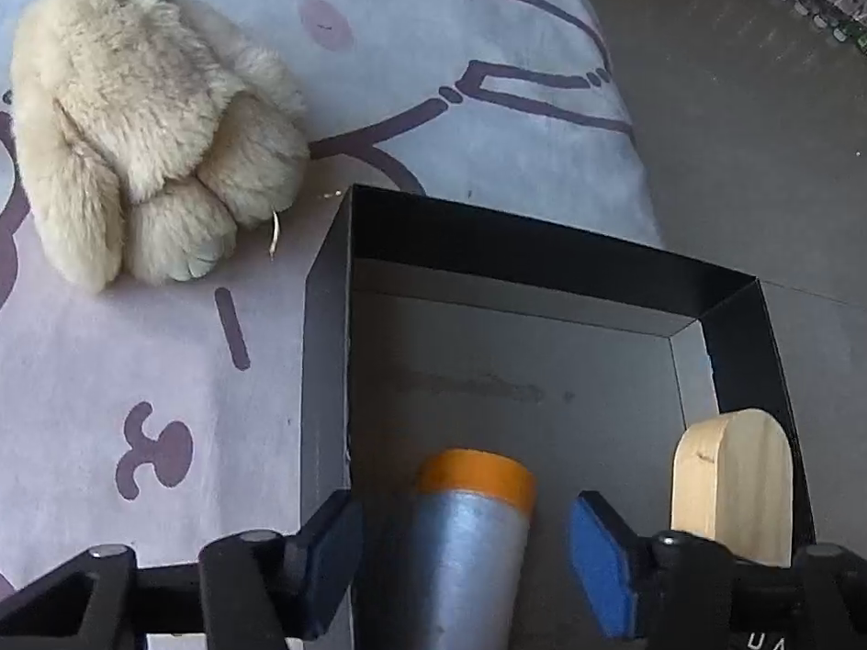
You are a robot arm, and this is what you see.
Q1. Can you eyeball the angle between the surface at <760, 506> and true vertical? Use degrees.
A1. 80 degrees

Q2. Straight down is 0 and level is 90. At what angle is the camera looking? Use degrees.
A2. 34 degrees

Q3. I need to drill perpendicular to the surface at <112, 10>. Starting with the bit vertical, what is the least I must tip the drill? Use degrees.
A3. 7 degrees

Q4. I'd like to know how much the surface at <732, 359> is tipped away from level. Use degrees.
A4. 90 degrees

